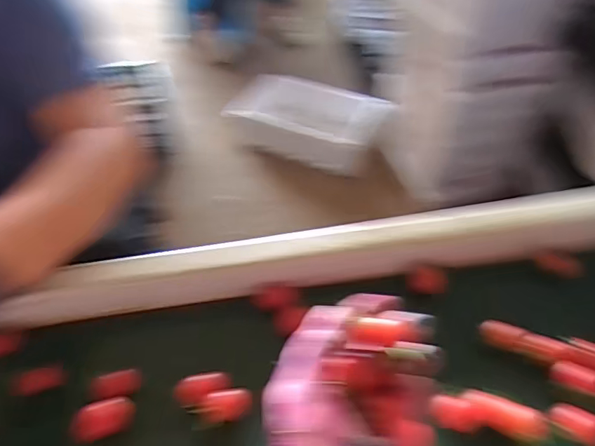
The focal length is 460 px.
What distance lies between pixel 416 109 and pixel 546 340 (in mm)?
858

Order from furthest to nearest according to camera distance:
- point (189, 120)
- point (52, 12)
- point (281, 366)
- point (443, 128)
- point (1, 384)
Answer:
point (189, 120)
point (443, 128)
point (52, 12)
point (1, 384)
point (281, 366)

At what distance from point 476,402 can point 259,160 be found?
47.31 inches

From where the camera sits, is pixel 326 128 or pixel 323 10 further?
pixel 323 10

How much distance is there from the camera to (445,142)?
1.149 m

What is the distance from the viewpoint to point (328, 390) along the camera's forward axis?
0.930 feet

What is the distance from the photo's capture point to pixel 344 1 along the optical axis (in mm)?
1668

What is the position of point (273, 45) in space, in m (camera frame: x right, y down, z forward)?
(-0.093, -0.701, 1.816)

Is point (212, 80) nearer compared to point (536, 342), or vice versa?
point (536, 342)

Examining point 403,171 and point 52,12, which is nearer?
point 52,12

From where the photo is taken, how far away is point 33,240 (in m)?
0.421

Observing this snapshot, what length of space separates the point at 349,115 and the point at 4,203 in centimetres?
114.3

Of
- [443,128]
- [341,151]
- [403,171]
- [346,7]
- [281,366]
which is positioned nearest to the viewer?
[281,366]

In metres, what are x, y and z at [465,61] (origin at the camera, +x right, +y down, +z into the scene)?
(0.362, -0.349, 0.993)

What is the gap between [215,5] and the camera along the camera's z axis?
172.6 cm

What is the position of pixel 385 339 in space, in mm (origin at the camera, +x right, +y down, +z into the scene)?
(59, 78, 309)

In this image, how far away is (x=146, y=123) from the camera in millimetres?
1320

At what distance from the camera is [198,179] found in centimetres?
141.4

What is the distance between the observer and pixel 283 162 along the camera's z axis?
59.16 inches

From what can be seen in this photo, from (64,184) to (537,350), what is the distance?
485mm

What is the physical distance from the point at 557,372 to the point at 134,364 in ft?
1.390

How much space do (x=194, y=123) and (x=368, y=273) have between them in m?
1.520

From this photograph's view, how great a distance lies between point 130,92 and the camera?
1.404 m
